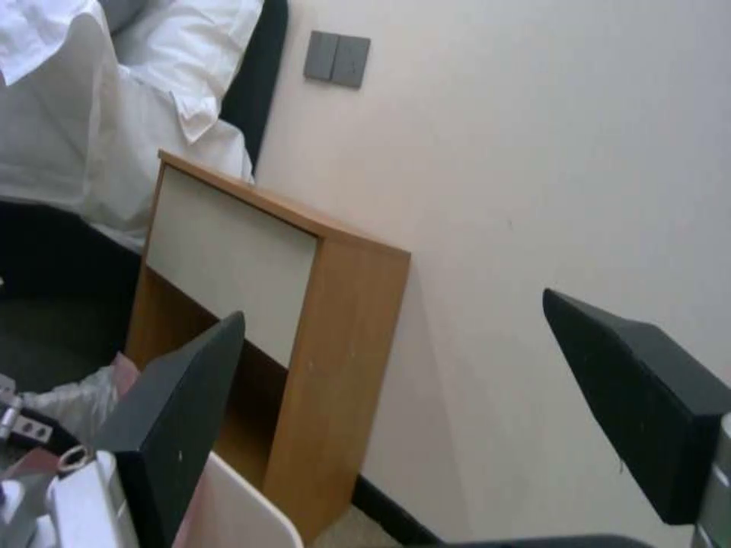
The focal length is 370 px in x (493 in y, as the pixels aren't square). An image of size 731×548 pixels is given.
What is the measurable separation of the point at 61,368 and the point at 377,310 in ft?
1.968

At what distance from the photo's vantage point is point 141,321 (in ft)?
2.322

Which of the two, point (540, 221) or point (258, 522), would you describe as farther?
point (540, 221)

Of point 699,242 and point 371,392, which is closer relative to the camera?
point 699,242

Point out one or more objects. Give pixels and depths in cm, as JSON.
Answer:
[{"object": "bag", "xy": [84, 399], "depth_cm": 32.7}, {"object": "table", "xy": [335, 351], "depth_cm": 60.2}]

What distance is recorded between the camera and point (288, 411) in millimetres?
528

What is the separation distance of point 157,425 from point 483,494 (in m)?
0.743

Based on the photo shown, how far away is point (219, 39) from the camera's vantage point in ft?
2.789

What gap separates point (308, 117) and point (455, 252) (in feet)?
1.488

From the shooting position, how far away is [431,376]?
76.0 centimetres

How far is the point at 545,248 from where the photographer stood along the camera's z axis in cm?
66.8

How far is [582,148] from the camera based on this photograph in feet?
2.117

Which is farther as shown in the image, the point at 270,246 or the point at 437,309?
the point at 437,309

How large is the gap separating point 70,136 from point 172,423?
0.625 meters

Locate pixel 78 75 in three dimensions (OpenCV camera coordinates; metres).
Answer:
(-0.375, -0.196, 0.479)

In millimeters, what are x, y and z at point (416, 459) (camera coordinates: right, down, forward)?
(105, 288, 769)

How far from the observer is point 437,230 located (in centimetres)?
76.3

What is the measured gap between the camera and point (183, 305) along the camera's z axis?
775mm
